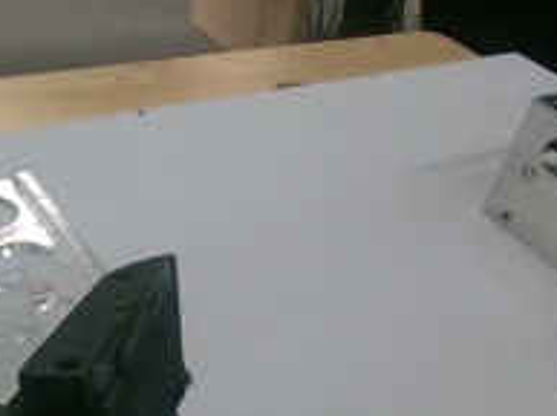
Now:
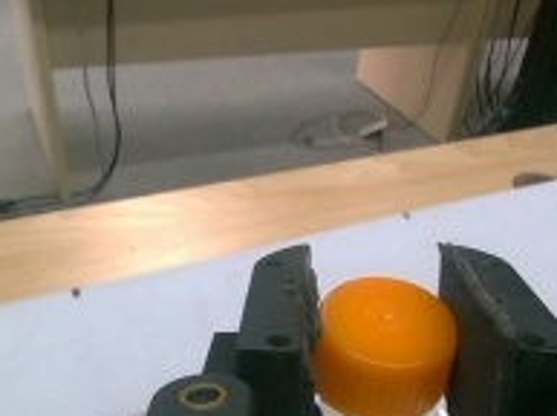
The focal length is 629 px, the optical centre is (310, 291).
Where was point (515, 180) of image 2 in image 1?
[273, 87]
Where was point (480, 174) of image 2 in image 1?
[242, 83]
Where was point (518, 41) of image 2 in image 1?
out of view
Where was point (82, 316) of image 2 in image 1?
out of view
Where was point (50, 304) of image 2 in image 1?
out of view
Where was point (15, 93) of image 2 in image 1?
out of view
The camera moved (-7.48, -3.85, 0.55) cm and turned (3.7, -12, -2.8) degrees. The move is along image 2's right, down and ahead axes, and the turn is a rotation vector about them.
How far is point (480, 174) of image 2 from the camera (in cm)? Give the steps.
In image 1: (242, 83)
Lens distortion: small
With the camera's turn undone = (242, 83) rotated by (-3.7, 12, 2.8) degrees = (383, 127)
Shift in x = 383 − 480 = -97 px
Pixels from centre = 383 − 310 = 73 px
Depth = (focal length × move right − pixels from centre × move ahead) / shift = (629 × (-7.48) − 73 × 0.55) / (-97) = (-4704.92 − 40.15) / (-97) = -4745.07 / (-97) = 48.9 cm
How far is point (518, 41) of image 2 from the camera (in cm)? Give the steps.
In image 1: out of view, so can't triangulate
Depth ≈ 177.6 cm
